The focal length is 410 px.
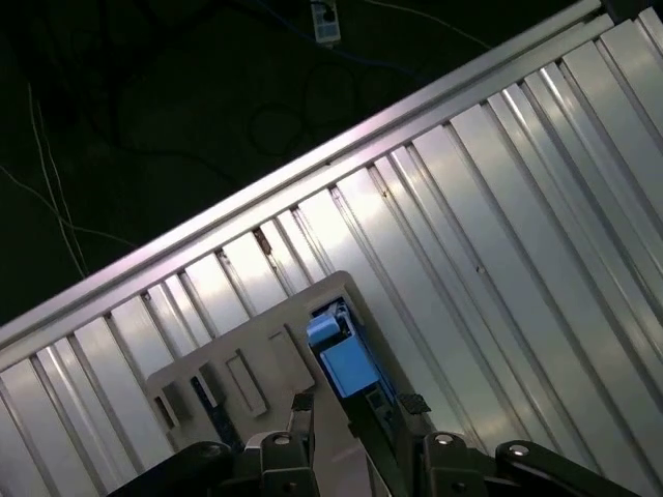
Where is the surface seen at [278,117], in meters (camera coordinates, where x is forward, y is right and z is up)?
(1.208, -0.152, 0.404)

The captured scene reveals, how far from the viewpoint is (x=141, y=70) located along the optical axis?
1231 mm

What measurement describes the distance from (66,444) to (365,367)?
0.327 meters

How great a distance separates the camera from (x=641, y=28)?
1.217 ft

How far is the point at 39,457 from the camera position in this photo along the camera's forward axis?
0.372m

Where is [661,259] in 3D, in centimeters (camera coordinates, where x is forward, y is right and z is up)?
(36.2, 29.6, -0.4)

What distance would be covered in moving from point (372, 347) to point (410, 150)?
183mm

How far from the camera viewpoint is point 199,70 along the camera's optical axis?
122.2 cm

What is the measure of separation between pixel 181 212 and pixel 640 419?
114.5cm

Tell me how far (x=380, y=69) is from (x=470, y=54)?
0.269 metres

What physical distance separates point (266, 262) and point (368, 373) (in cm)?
18.9

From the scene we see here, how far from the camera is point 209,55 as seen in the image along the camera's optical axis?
4.010 ft

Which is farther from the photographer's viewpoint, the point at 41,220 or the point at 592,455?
the point at 41,220

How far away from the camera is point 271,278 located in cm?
37.3

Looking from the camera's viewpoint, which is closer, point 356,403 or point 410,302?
point 356,403

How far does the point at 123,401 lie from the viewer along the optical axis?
0.372 metres

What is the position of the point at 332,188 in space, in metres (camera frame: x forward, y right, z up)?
(0.380, 0.002, 0.061)

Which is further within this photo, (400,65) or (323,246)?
(400,65)

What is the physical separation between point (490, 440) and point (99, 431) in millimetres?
353

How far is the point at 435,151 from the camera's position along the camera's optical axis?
37.4 centimetres

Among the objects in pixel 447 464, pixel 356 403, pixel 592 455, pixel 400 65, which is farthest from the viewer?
pixel 400 65

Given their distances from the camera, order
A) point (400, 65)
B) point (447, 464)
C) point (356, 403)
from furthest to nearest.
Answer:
point (400, 65), point (356, 403), point (447, 464)

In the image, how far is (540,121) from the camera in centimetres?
37.3
